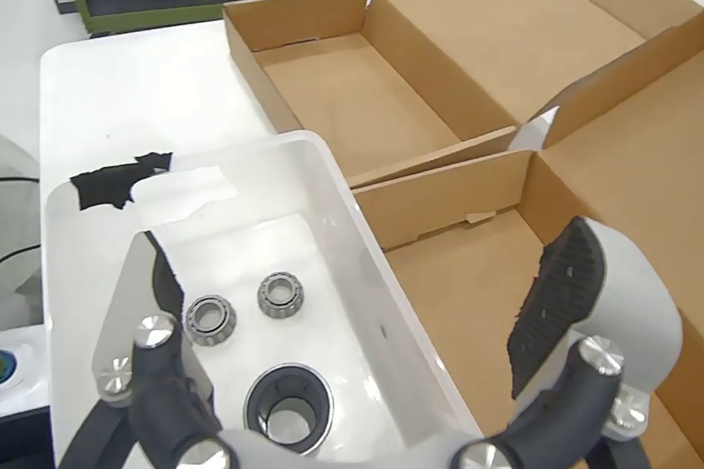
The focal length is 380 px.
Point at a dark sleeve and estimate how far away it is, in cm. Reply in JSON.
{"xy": [288, 407], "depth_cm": 27.6}
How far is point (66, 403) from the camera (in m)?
0.18
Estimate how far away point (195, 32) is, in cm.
52.6
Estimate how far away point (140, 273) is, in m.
0.10
